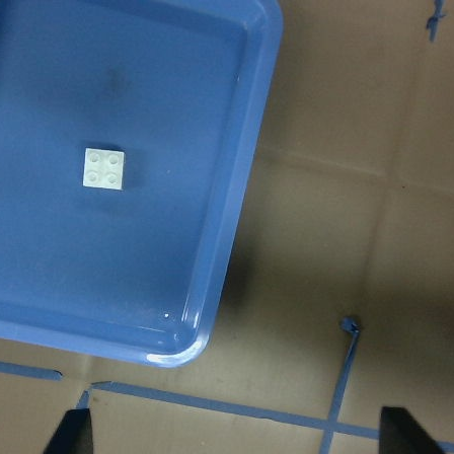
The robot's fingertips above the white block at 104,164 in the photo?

no

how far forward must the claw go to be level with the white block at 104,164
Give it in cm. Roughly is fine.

approx. 25 centimetres

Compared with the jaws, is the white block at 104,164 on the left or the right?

left

